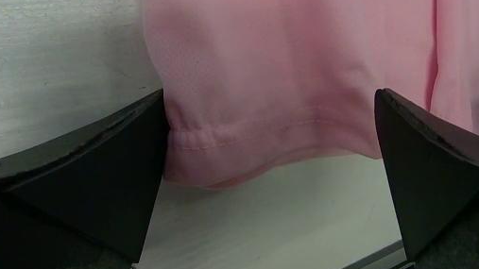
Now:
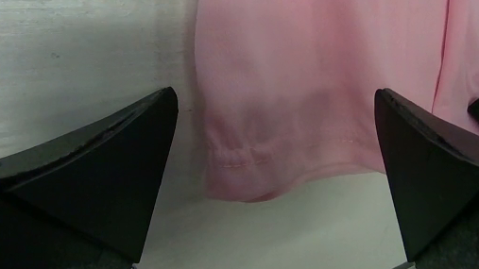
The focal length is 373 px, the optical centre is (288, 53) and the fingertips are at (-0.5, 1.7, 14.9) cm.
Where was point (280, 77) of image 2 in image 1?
[243, 56]
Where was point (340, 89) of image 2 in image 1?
[313, 68]
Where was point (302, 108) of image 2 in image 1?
[271, 88]
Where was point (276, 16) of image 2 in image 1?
out of view
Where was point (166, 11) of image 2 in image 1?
out of view
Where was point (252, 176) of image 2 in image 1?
[214, 159]
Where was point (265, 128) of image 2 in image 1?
[229, 109]
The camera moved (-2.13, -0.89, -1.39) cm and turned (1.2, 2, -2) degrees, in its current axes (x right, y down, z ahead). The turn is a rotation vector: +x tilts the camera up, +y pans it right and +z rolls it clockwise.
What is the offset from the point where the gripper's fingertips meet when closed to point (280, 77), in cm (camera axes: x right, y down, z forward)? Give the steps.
In image 1: (243, 56)
Lens distortion: small
With the camera's turn undone = (243, 56) rotated by (-1.2, -2, 2) degrees = (229, 62)
Parallax in x = 229 - 280 = -51 px
Pixels from centre = 229 - 288 = -59 px
Depth = (focal length * move right - pixels from centre * move ahead) / parallax = (373 * (-2.13) - (-59) * (-1.39)) / (-51) = (-794.49 - 82.01) / (-51) = -876.5 / (-51) = 17.2 cm
Right of the camera = (x - centre x) * depth / focal length = (280 - 288) * 17.2 / 373 = -0.4 cm
Down from the camera = (y - centre y) * depth / focal length = (77 - 53) * 17.2 / 373 = 1.1 cm
Offset = (right, down, depth) - fingertips = (-0.4, 1.1, 17.2) - (-0.5, 1.7, 14.9) = (0.1, -0.6, 2.3) cm
If I closed now, would that point be between the fingertips? no
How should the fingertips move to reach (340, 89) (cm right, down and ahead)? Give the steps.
In image 1: (313, 68)
Lens distortion: small
With the camera's turn undone = (313, 68) rotated by (-1.2, -2, 2) degrees = (299, 76)
Parallax in x = 299 - 340 = -41 px
Pixels from centre = 299 - 288 = 11 px
Depth = (focal length * move right - pixels from centre * move ahead) / parallax = (373 * (-2.13) - 11 * (-1.39)) / (-41) = (-794.49 - (-15.29)) / (-41) = -779.2 / (-41) = 19.0 cm
Right of the camera = (x - centre x) * depth / focal length = (340 - 288) * 19.0 / 373 = 2.6 cm
Down from the camera = (y - centre y) * depth / focal length = (89 - 53) * 19.0 / 373 = 1.8 cm
Offset = (right, down, depth) - fingertips = (2.6, 1.8, 19.0) - (-0.5, 1.7, 14.9) = (3.1, 0.1, 4.1) cm
If I closed now, would that point be between the fingertips? no
